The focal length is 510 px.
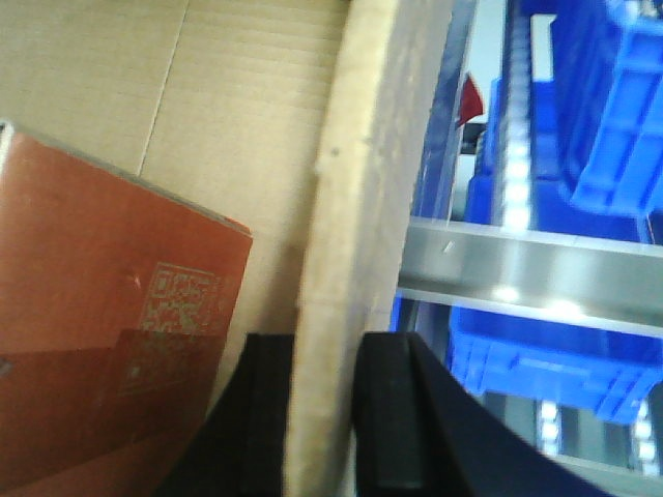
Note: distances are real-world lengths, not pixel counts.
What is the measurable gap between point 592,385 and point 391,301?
791 mm

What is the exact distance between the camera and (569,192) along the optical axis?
1.598 ft

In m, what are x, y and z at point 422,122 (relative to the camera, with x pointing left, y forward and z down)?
(-0.033, 0.187, -0.040)

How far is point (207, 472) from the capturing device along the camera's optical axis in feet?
0.234

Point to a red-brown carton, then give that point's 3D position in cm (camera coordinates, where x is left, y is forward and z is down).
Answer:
[93,342], at (6.6, 14.3, 3.1)

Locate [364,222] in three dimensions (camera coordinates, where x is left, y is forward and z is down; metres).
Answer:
(-0.006, 0.087, -0.001)

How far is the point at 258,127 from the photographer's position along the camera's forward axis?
277mm

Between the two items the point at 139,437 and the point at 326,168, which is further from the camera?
the point at 139,437

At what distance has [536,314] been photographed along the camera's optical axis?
0.444 m

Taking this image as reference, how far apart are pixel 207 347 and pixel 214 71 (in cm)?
15.5

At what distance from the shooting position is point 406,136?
141 millimetres

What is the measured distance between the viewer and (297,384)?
0.258 feet

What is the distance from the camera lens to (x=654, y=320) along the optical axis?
42.1cm

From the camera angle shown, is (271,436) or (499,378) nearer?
(271,436)

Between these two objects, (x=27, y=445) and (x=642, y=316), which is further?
(x=642, y=316)

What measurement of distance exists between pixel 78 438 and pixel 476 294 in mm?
366

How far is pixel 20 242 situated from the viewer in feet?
0.365

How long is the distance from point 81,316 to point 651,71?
404mm
